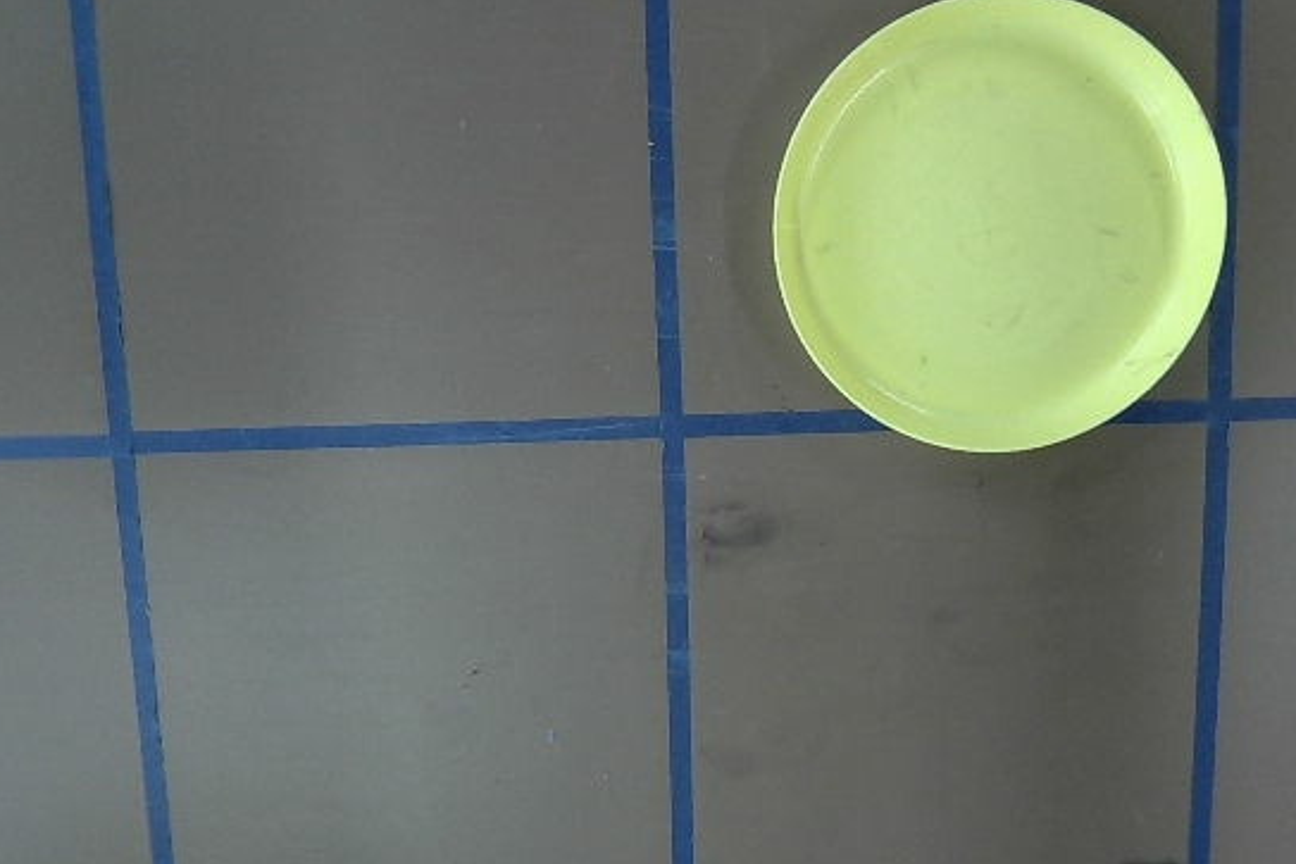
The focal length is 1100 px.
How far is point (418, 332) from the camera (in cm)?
48.0
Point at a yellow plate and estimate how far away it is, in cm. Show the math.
Location: (1001, 189)
Endpoints: (794, 323), (1205, 118)
Apparent span = √((1205 − 794)² + (323 − 118)²) = 459 px
Actual span ≈ 18.5 cm
Depth = focal length × actual span ÷ apparent span = 1100 × 18.5 ÷ 459 = 44.3 cm
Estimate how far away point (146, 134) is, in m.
0.469
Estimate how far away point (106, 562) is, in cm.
49.8
